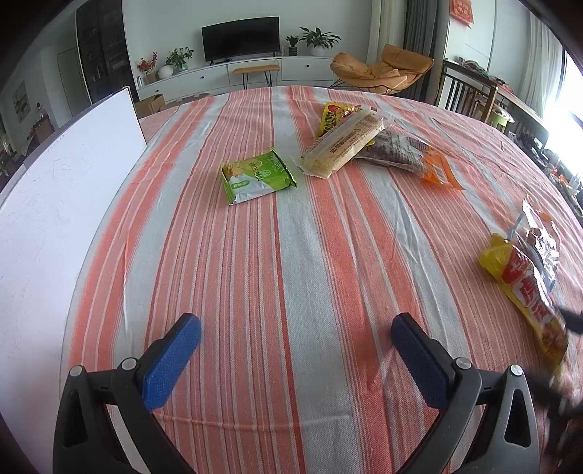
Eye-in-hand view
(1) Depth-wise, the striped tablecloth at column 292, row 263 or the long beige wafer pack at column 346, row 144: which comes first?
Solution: striped tablecloth
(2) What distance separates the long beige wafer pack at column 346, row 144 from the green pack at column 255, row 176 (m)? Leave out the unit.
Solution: 0.080
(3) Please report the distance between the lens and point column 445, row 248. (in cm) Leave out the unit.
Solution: 13.6
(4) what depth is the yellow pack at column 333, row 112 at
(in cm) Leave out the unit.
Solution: 25.3
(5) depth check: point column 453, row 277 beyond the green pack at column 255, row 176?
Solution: No
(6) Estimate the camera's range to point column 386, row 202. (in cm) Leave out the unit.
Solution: 16.3
